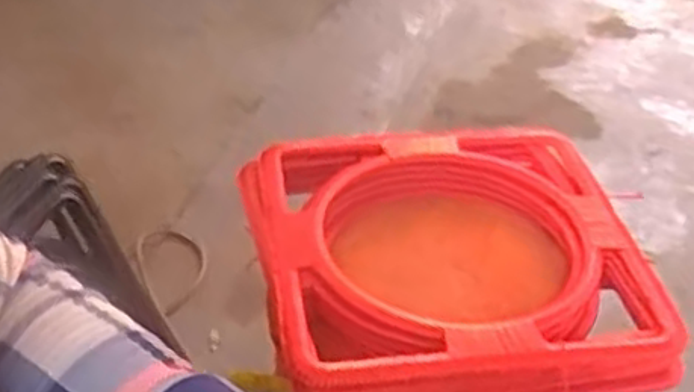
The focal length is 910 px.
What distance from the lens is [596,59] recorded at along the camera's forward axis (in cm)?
180.5

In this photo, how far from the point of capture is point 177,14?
171.3 cm

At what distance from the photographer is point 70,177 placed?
0.900 m

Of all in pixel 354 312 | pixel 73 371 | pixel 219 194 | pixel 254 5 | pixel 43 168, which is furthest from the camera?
pixel 254 5

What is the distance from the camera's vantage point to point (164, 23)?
1700 mm

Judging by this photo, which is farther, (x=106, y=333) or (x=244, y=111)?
(x=244, y=111)

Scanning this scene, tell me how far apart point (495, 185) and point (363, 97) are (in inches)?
29.53

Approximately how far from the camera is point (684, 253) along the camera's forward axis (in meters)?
1.263

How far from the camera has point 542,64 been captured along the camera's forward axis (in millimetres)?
1815

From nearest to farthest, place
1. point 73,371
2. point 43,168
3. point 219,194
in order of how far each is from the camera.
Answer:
point 73,371
point 43,168
point 219,194

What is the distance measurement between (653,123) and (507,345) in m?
0.960

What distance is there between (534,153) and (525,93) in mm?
760

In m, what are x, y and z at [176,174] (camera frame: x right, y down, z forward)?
(-0.274, -0.034, 1.467)

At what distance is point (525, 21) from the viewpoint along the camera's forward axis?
1.998m

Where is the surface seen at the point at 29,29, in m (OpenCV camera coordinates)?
(-0.627, -0.328, 1.818)

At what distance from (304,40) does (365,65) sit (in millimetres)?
134

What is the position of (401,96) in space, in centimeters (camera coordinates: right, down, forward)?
(9.7, -17.8, 162.0)

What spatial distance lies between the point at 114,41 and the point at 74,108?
16.6 centimetres

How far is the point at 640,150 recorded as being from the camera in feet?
4.939

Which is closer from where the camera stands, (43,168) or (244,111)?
(43,168)

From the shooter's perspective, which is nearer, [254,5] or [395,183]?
[395,183]

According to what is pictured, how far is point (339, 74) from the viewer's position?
1.665 m

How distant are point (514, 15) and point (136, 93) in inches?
34.21
